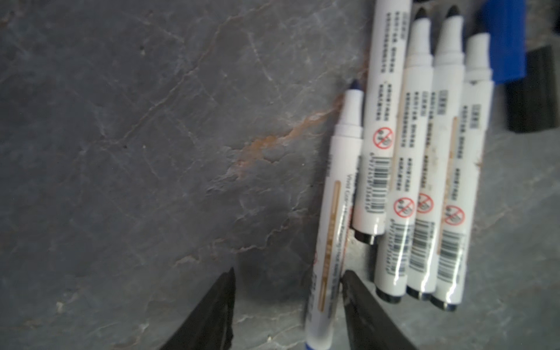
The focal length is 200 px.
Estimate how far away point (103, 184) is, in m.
0.095
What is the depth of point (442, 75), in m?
0.085
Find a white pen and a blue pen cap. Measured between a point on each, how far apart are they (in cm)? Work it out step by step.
White pen: pixel (345, 141), depth ≈ 9.0 cm
Blue pen cap: pixel (502, 12), depth ≈ 8.6 cm
Gap in the image plane ≈ 8.5 cm
Depth gap = 9.0 - 8.6 = 0.4 cm
Distance = sqrt(gap in the image plane^2 + depth gap^2) = sqrt(8.5^2 + 0.4^2) = 8.5 cm
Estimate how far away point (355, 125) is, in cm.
9.0
